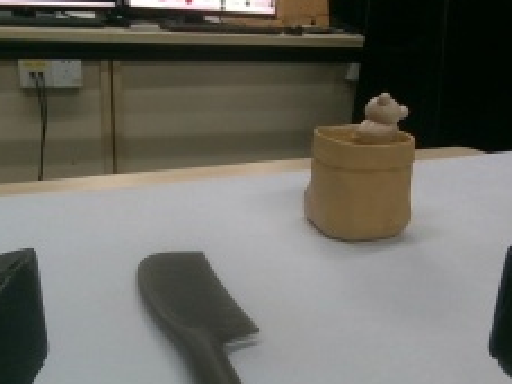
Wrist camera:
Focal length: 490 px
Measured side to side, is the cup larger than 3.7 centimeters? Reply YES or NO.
YES

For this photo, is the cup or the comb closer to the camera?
the comb

